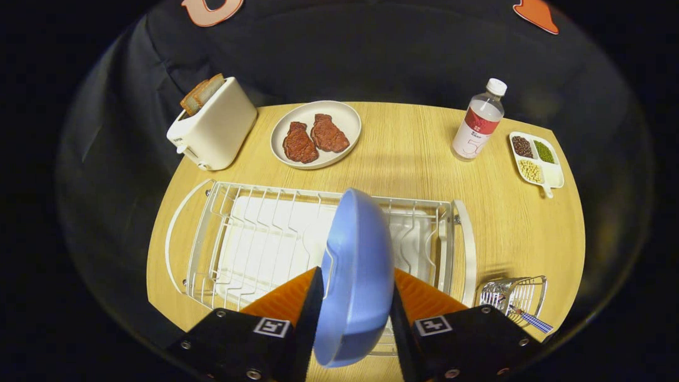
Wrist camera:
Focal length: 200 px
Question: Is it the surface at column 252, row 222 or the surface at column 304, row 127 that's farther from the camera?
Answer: the surface at column 304, row 127

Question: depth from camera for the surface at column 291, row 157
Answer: about 37.6 cm

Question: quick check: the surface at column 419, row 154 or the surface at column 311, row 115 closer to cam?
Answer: the surface at column 419, row 154

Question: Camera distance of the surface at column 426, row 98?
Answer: about 46.1 cm

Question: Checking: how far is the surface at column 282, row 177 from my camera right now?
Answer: about 37.5 cm

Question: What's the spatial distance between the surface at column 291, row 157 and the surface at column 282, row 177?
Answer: about 4.7 cm

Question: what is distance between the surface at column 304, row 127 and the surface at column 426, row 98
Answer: about 33.5 cm

